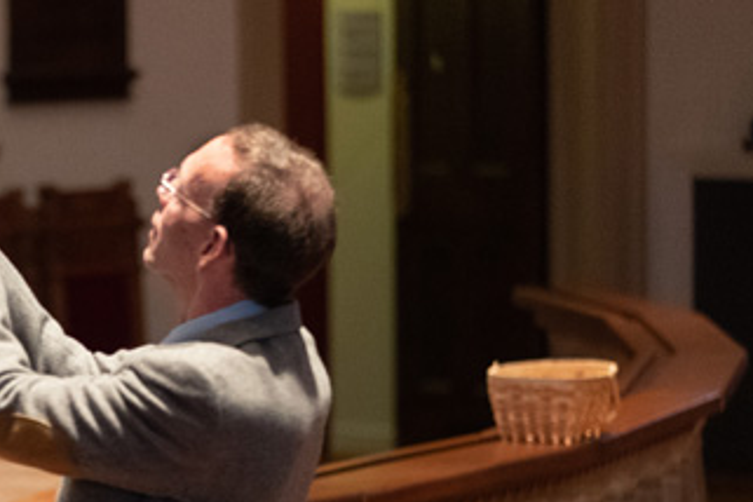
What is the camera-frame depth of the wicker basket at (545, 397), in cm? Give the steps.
Edge pixels: (488, 399), (619, 399)
Real size parallel to the image plane ≈ 27.4 cm
Apparent size = 619 − 488 = 131 px
Focal length ≈ 4860 px
Depth = focal length × real size ÷ apparent size = 4860 × 27.4 ÷ 131 = 1016.5 cm
